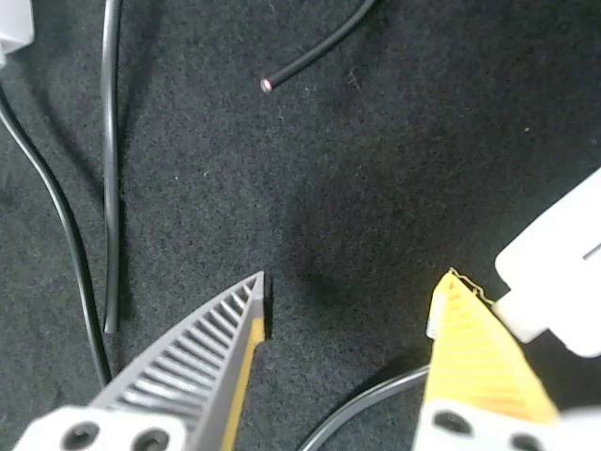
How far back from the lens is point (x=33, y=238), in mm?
174 millimeters.
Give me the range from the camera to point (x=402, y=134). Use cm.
12.8 centimeters.
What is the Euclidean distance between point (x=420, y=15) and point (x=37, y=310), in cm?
18.1 centimeters.
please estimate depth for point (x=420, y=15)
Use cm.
12.4 centimeters.
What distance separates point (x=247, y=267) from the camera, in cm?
14.6 centimeters.
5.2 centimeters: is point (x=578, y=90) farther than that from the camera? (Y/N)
Y.
